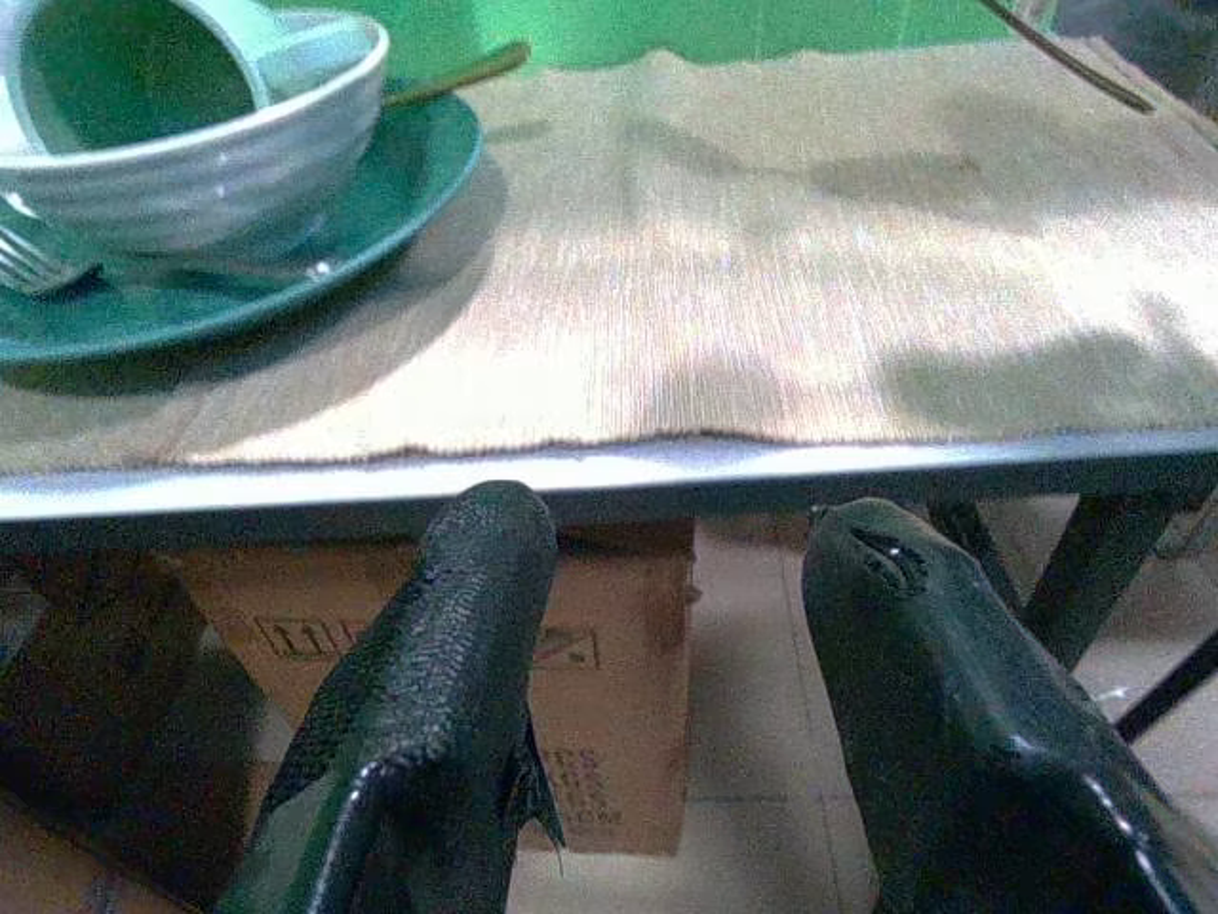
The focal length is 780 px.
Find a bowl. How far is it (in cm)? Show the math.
Location: (242, 185)
Edges: (78, 237), (384, 81)
Apparent size = √((384 - 78)² + (237 - 81)²) = 343 px
Real size ≈ 11.2 cm
Distance = focal length · real size / apparent size = 780 · 11.2 / 343 = 25.5 cm
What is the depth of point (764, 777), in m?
0.809
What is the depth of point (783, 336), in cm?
26.5
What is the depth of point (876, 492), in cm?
22.3
